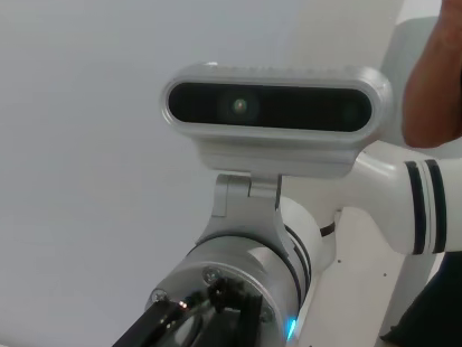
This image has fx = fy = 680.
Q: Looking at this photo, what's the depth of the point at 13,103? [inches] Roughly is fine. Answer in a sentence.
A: Seen from the camera, the point at 13,103 lies at a depth of 27 inches.
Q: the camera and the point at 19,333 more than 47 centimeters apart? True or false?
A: True
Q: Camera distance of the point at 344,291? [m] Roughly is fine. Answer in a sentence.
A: The point at 344,291 is at a depth of 1.67 meters.
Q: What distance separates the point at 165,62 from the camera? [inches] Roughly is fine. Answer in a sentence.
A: Seen from the camera, the point at 165,62 lies at a depth of 27 inches.
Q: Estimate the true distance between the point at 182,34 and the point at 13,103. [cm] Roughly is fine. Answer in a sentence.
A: In the real scene, the point at 182,34 and the point at 13,103 are separated by 19 centimeters, point to point.
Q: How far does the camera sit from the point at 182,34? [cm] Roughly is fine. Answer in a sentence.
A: Seen from the camera, the point at 182,34 lies at a depth of 68 centimeters.
